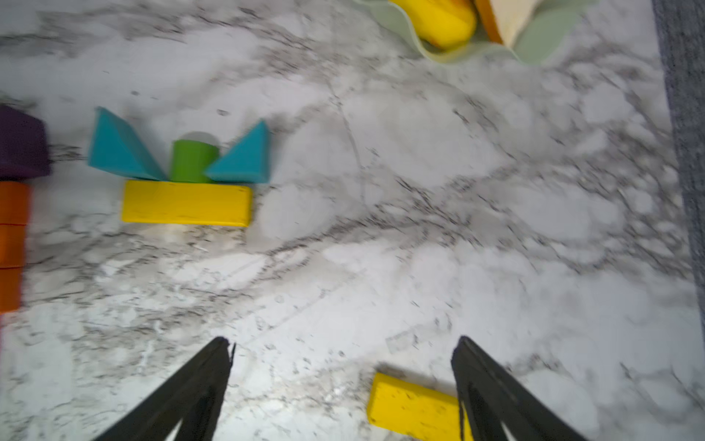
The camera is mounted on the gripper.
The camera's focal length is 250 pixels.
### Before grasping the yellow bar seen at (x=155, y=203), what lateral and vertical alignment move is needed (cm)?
left 14.4, up 1.2

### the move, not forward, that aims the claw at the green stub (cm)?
left 11.8, up 4.1

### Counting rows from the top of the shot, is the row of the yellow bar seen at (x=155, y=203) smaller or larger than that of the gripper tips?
smaller

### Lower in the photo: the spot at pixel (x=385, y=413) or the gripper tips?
the spot at pixel (x=385, y=413)

